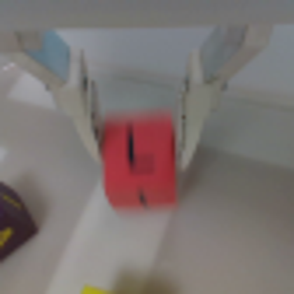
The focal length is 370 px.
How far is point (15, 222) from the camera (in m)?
0.197
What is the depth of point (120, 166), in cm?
19.3
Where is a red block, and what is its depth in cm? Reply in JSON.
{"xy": [138, 155], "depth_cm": 18.1}
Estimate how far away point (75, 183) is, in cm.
22.8
